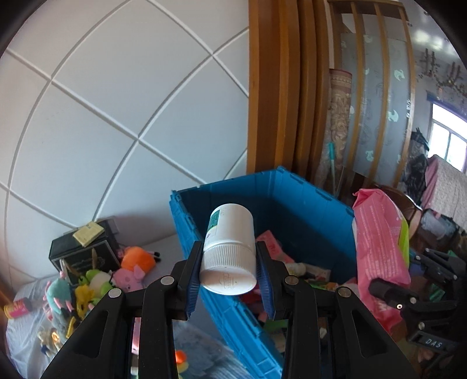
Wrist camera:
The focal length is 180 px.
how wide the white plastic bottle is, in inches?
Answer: 1.2
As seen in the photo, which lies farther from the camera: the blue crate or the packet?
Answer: blue crate
